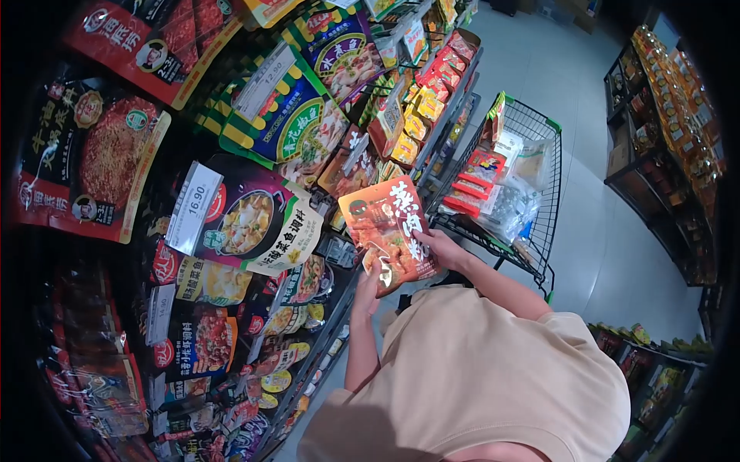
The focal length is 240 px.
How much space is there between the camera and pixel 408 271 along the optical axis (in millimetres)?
573

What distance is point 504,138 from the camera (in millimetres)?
1007

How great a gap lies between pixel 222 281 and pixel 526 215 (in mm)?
1079

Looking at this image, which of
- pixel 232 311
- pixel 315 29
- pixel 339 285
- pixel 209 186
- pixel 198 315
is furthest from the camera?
pixel 339 285

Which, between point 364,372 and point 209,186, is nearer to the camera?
point 209,186

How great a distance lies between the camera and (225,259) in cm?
36.3

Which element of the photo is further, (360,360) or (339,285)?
(339,285)

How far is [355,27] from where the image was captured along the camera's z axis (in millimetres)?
336

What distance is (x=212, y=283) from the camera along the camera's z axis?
40.9 centimetres

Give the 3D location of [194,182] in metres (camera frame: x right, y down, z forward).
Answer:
(-0.186, -0.051, 0.194)

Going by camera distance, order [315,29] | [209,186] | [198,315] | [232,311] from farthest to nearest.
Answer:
[232,311] → [198,315] → [315,29] → [209,186]

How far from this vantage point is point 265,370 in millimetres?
637

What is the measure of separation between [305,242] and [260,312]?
0.32 meters

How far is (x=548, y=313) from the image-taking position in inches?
13.39

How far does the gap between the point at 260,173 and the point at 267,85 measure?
0.15m

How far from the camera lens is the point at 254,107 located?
0.23m

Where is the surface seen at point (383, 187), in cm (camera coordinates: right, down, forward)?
(2.9, -10.2, 56.0)

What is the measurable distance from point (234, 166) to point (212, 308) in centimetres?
39.1

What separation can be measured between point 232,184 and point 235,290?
282 millimetres

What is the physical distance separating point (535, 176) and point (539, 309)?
0.76 meters

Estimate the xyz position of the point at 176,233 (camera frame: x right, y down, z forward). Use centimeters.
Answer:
(-21.7, 0.3, 19.7)

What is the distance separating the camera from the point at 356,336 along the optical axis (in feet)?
1.69
